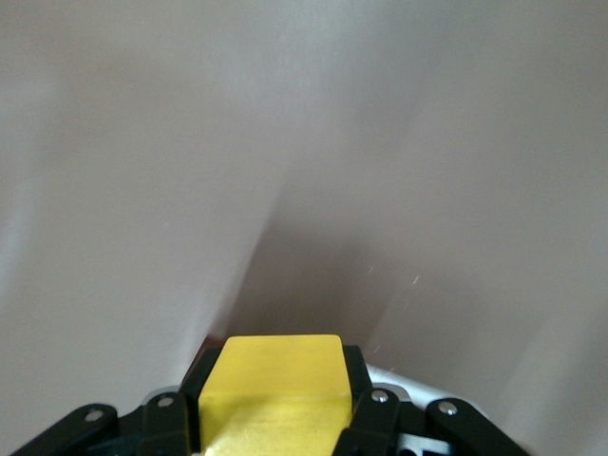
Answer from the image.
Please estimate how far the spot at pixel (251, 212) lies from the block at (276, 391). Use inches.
12.2in
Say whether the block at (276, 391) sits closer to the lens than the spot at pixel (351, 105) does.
Yes
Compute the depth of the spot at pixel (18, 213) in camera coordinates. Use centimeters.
39.8cm
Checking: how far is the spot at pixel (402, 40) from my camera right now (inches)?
14.8in
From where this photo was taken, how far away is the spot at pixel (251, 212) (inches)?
16.0in
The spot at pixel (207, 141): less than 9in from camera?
No
